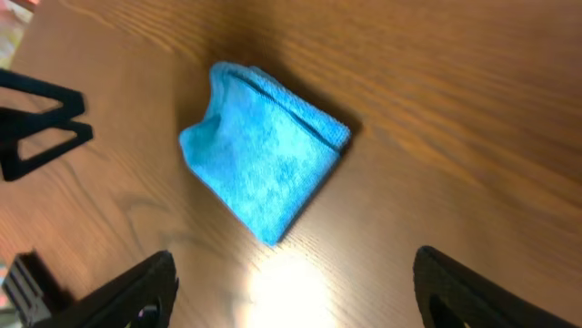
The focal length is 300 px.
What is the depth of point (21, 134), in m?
0.183
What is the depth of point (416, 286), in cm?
9.3
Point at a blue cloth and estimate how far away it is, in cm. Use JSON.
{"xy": [261, 147], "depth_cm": 29.7}
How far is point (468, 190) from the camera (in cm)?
24.1
